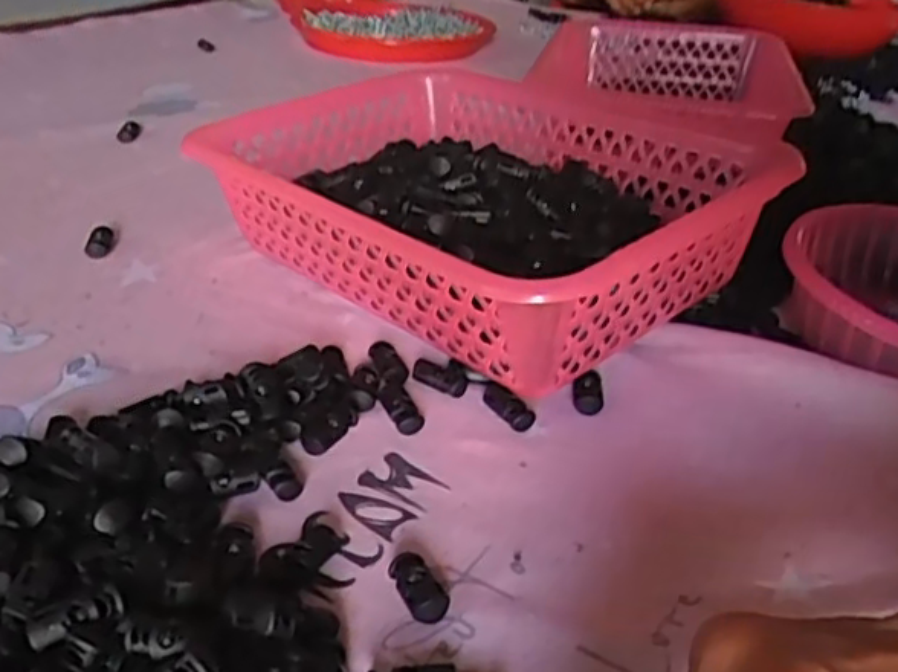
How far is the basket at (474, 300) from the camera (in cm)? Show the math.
Opposite edges: (181, 148), (736, 270)
Real span ≈ 33.2 cm
Span in the image = √((736 - 181)² + (270 - 148)²) = 568 px
Focal length ≈ 880 px
Depth = focal length × real span / span in the image = 880 × 33.2 / 568 = 51.4 cm
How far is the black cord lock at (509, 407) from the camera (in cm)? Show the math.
Opposite edges: (485, 385), (531, 426)
Real span ≈ 3.0 cm
Span in the image = √((531 - 485)² + (426 - 385)²) = 62 px
Depth = focal length × real span / span in the image = 880 × 3.0 / 62 = 42.6 cm
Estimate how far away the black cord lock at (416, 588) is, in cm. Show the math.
Opposite edges: (399, 553), (439, 621)
Real span ≈ 2.8 cm
Span in the image = √((439 - 399)² + (621 - 553)²) = 79 px
Depth = focal length × real span / span in the image = 880 × 2.8 / 79 = 31.2 cm
